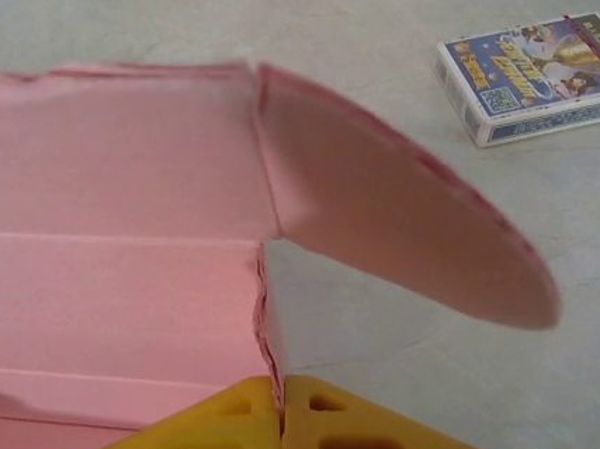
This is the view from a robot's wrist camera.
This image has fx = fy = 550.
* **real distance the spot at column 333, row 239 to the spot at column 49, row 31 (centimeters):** 31.9
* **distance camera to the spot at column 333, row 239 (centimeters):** 8.2
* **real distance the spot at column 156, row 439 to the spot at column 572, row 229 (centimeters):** 21.7
